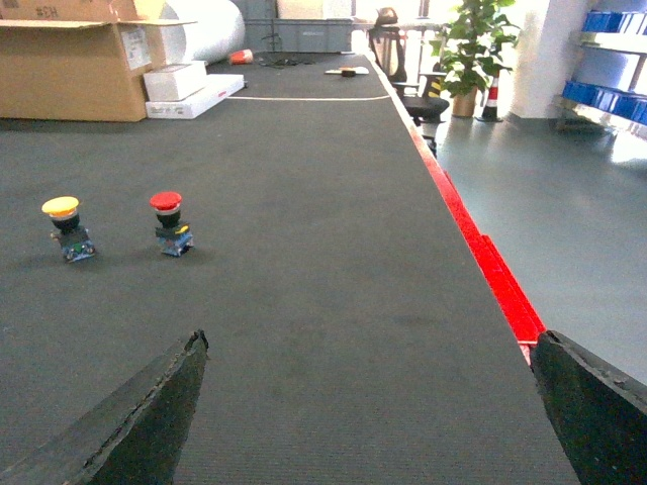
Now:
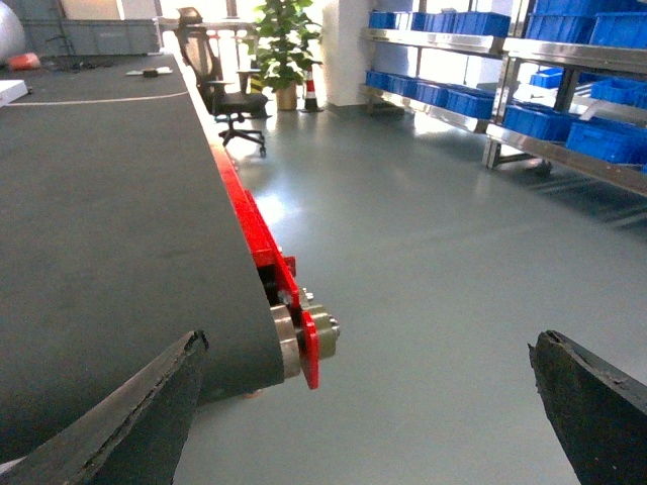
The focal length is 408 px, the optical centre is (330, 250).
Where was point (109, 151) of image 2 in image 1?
[320, 157]
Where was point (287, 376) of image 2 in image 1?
out of view
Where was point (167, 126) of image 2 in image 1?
[375, 135]
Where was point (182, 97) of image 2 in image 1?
[384, 101]
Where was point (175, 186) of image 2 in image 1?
[396, 214]
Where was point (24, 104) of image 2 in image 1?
[241, 98]
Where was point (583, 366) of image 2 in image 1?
on the gripper
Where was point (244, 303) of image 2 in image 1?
[532, 440]
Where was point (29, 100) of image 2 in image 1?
[245, 94]
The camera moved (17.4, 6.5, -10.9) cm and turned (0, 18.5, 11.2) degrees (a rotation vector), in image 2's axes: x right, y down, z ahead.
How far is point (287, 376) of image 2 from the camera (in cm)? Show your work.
Match in image 1: out of view, so can't triangulate
Estimated depth ≈ 44.9 cm
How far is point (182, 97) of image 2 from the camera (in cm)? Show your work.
Match in image 1: (384, 101)
Lens distortion: small
Without the rotation = (384, 101) rotated by (0, -18.5, -11.2) degrees = (221, 103)
Shift in x = 221 - 182 = 39 px
Pixels from centre = 221 - 330 = -109 px
Depth = (focal length * move right - pixels from centre * move ahead) / shift = (408 * 17.4 - (-109) * (-10.9)) / 39 = (7099.2 - 1188.1) / 39 = 5911.1 / 39 = 151.6 cm
